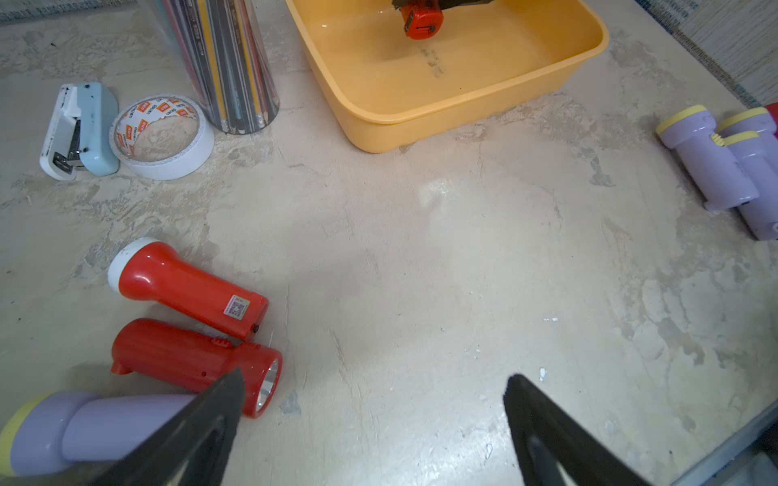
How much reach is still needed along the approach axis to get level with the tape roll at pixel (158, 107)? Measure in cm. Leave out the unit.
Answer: 27.1
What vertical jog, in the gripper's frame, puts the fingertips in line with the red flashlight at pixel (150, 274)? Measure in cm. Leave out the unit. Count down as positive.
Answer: 3.5
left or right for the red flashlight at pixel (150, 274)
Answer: left
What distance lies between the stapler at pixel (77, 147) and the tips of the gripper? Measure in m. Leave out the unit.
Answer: 0.371
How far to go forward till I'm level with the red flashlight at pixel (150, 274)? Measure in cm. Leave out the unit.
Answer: 11.8
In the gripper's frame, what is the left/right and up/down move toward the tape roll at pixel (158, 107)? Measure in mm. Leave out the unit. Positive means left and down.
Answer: [246, -71]
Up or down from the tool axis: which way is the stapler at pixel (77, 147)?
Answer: up
